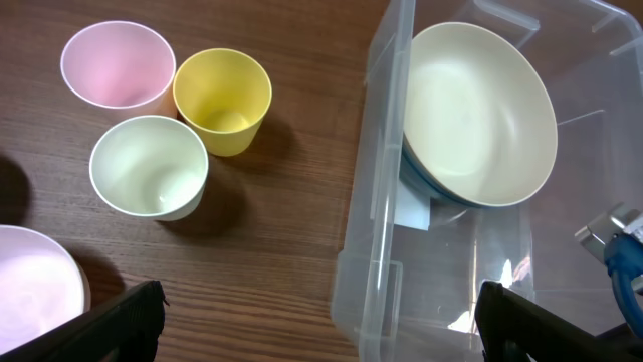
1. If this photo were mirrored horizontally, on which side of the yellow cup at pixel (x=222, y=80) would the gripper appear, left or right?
Left
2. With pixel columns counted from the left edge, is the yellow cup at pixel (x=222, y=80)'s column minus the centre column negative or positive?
Negative
